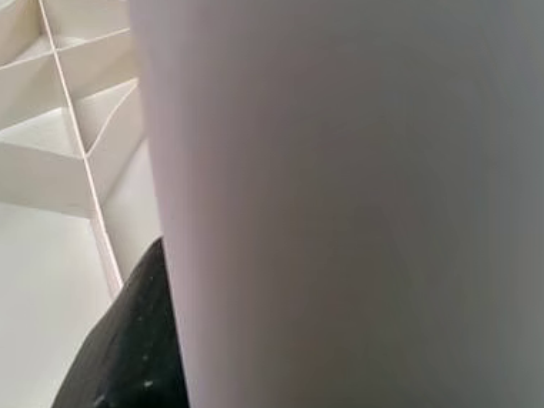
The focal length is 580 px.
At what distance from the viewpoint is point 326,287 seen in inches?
2.07

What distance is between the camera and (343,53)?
0.141 feet

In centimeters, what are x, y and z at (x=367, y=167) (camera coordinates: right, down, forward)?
(0.8, -0.3, 4.7)

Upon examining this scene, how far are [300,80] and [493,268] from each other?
0.081 feet

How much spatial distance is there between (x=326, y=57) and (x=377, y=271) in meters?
0.020

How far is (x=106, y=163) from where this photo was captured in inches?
9.75

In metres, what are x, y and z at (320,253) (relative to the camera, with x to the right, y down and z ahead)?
(0.004, 0.004, 0.051)

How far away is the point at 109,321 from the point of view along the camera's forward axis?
0.223ft

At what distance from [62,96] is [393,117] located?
270 mm

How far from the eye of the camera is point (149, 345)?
0.204ft

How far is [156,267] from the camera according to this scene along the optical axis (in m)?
0.072

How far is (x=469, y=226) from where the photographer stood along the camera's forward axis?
0.050 m

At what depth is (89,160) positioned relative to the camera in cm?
23.5

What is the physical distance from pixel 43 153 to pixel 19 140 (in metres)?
0.040

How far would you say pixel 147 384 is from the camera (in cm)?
5.9

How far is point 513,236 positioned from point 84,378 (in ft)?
0.149

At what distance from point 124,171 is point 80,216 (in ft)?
0.111

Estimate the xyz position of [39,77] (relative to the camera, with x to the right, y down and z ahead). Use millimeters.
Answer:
(-112, -61, 276)
